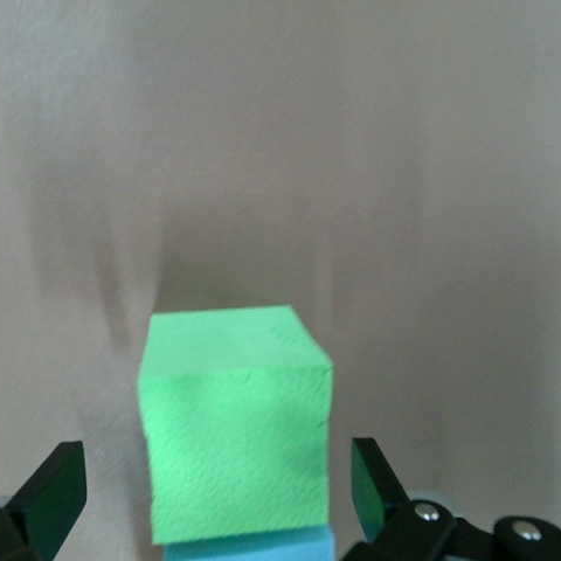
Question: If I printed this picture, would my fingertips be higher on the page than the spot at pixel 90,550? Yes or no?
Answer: Yes.

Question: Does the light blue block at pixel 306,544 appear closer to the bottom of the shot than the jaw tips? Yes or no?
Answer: Yes.

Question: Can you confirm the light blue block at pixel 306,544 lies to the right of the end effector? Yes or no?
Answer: Yes.

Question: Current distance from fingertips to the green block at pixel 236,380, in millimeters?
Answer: 51

